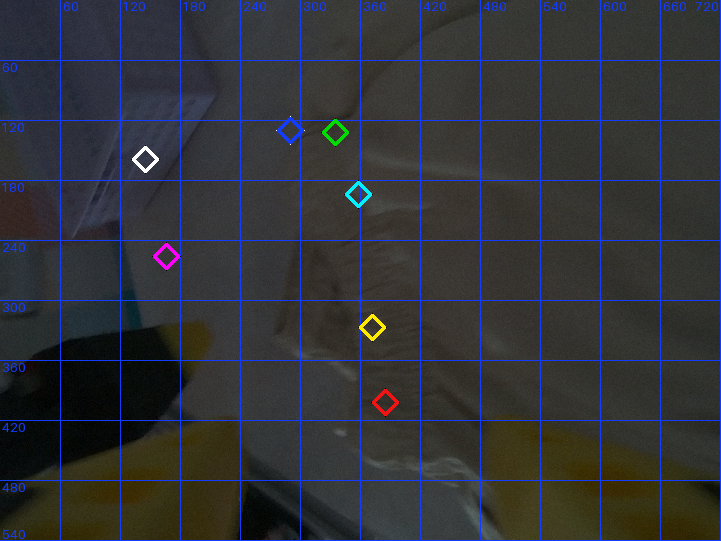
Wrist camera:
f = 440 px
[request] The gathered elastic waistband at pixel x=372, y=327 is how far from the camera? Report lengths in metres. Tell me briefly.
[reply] Roughly 0.245 metres from the viewpoint.
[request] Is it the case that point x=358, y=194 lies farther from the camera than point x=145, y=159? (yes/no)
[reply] no
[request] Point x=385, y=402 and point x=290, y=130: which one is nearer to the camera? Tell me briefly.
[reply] Pretty sure it's point x=385, y=402.
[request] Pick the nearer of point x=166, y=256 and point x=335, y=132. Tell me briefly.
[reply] The nearer one is point x=335, y=132.
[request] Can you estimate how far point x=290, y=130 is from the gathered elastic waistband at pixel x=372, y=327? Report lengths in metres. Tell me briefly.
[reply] They're about 0.164 metres apart.
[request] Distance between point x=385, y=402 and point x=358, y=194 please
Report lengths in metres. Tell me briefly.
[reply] Estimated: 0.108 metres.
